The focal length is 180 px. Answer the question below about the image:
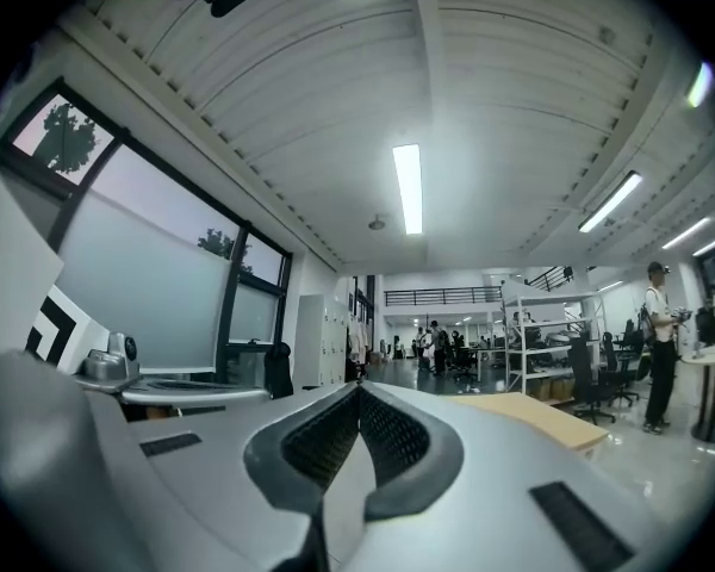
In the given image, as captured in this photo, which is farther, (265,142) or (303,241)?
(303,241)

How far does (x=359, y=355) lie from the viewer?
3785mm

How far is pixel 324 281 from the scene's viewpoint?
3.273 m

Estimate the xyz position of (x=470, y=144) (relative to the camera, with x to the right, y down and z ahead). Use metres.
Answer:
(1.001, -1.283, 1.230)

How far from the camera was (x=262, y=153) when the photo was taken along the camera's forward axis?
1428mm

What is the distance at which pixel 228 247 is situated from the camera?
6.100 feet

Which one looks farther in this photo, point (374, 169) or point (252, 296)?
point (252, 296)

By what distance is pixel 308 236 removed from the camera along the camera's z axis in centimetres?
268.8

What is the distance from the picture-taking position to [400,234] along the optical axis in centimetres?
273.8

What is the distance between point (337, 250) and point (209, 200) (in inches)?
86.83

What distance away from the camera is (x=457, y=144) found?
1263mm

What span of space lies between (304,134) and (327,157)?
314mm

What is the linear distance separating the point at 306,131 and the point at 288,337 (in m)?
2.405

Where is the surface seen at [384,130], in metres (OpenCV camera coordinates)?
(0.217, -1.305, 1.242)

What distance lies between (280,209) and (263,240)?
0.525 meters

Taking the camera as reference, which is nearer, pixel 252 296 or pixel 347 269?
pixel 252 296

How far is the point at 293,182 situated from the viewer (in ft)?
6.030

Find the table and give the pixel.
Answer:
(541, 416)
